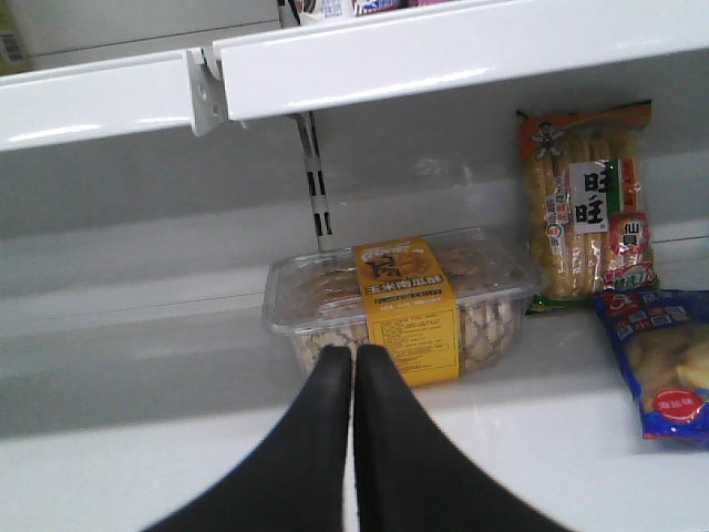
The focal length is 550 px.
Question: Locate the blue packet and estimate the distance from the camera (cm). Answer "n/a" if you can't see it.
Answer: (664, 367), 40.5 centimetres

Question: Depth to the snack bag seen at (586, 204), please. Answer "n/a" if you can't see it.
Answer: It's 54.0 centimetres away.

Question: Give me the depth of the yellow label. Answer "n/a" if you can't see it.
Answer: I'd say 43.1 centimetres.

